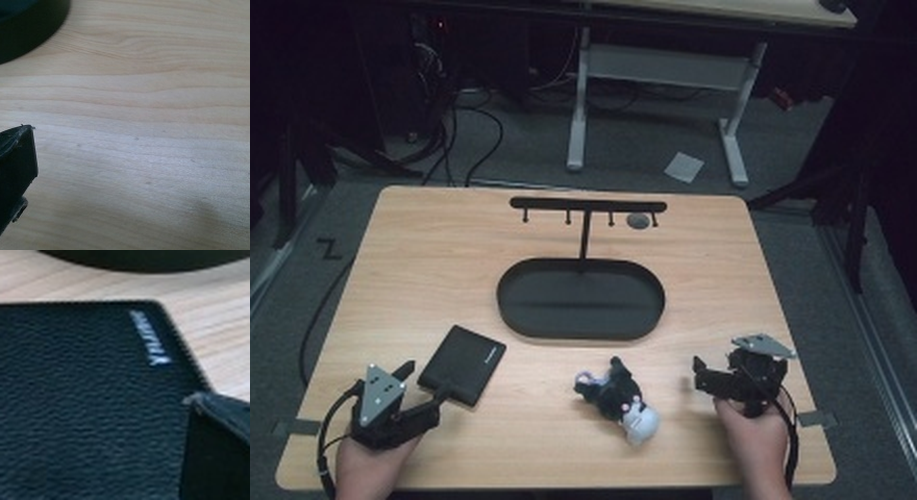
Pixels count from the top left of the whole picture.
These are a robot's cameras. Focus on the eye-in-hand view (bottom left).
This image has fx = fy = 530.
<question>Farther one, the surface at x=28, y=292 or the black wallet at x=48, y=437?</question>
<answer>The surface at x=28, y=292.</answer>
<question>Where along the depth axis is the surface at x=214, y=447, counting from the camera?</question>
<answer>Around 9 cm.</answer>
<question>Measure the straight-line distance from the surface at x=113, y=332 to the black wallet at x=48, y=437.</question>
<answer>Around 6 cm.</answer>
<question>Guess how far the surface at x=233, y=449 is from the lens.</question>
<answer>Around 9 cm.</answer>
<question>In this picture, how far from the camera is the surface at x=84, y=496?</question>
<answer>Around 14 cm.</answer>
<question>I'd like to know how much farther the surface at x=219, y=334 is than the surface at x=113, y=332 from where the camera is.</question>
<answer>Around 3 cm.</answer>
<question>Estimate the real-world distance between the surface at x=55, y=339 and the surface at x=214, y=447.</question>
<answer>Around 10 cm.</answer>
